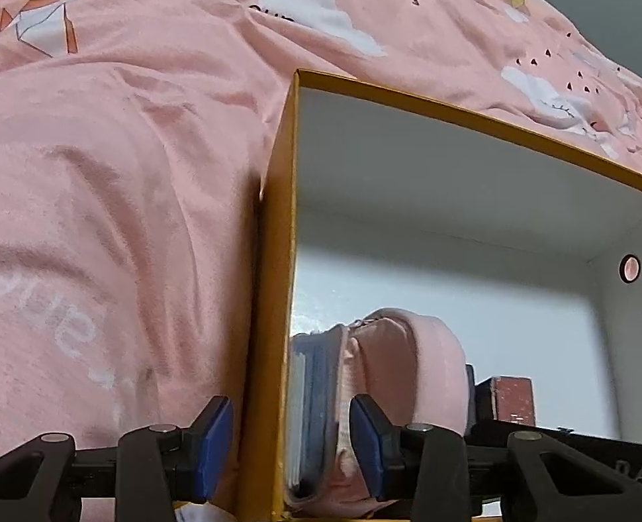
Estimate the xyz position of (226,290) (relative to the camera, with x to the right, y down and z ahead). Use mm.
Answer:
(-51, 16, 260)

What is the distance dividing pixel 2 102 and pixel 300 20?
31.0 cm

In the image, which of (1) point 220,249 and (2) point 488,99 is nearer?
(1) point 220,249

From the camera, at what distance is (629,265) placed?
0.351 meters

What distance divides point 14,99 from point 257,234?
16.8 centimetres

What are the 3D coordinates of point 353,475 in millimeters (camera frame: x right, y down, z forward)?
(12, 75, 162)

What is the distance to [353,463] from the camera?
0.165 metres

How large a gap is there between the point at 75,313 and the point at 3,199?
0.170 ft

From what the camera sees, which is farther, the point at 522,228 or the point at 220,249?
the point at 522,228

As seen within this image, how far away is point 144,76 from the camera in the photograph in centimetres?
29.0

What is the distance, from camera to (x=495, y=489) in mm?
88

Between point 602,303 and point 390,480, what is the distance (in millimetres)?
361

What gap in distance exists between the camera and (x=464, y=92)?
1.564ft

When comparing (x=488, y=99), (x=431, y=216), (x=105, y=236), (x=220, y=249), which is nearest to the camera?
(x=105, y=236)

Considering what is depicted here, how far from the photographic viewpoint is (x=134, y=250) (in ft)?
0.708

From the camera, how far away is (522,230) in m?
0.360

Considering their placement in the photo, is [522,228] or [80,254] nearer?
[80,254]

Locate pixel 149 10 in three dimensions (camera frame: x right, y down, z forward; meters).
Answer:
(-0.136, -0.207, 0.350)

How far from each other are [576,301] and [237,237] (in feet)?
0.930

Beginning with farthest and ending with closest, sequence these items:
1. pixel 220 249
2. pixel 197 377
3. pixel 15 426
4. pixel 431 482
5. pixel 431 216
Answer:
pixel 431 216, pixel 220 249, pixel 197 377, pixel 15 426, pixel 431 482

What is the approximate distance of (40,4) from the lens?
0.313 m

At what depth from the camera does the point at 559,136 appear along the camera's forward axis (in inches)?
20.53

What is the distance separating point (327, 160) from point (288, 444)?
0.616 feet
